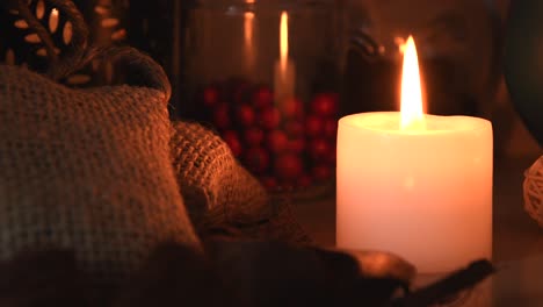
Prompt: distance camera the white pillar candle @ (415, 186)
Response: Close to 663 millimeters.

